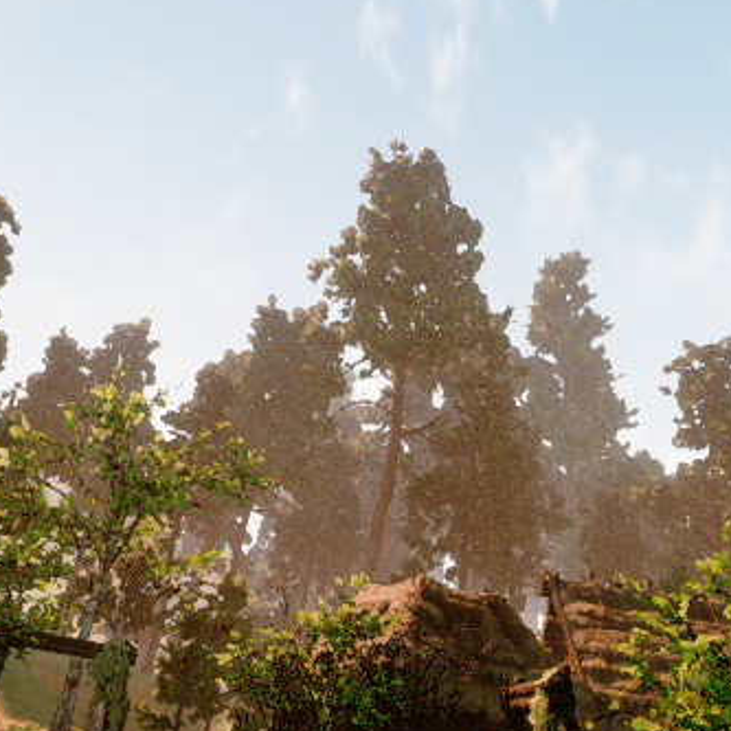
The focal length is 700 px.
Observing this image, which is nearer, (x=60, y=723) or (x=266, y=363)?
(x=60, y=723)

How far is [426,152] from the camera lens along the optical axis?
7245 cm

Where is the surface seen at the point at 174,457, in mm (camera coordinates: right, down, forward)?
(-6628, 3113, 23929)

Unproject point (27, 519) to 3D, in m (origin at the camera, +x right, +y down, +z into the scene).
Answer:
(-16.60, 7.44, 33.77)

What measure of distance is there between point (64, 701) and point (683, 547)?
5205 centimetres

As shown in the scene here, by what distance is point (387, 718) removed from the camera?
16.3 metres

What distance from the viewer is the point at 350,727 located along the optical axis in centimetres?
1834

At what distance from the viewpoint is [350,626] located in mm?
15756

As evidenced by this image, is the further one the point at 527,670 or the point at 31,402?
the point at 31,402

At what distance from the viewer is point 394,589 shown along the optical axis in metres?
21.0

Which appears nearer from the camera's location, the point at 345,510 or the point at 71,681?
the point at 71,681

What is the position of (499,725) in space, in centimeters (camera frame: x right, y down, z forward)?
(325, 891, 1837)

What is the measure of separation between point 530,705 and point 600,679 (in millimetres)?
11534

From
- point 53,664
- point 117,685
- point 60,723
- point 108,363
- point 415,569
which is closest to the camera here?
point 117,685

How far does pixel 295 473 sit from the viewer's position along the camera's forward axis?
6670 centimetres

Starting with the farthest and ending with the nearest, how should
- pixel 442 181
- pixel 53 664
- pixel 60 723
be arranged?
pixel 442 181, pixel 53 664, pixel 60 723

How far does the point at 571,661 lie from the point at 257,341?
54.1 meters

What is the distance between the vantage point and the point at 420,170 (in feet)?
233

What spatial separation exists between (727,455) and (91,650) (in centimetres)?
5516

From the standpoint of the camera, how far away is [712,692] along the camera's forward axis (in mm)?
8153

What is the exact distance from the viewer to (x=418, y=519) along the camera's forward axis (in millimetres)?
61140

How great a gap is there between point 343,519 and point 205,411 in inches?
655

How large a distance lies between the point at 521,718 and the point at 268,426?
2190 inches
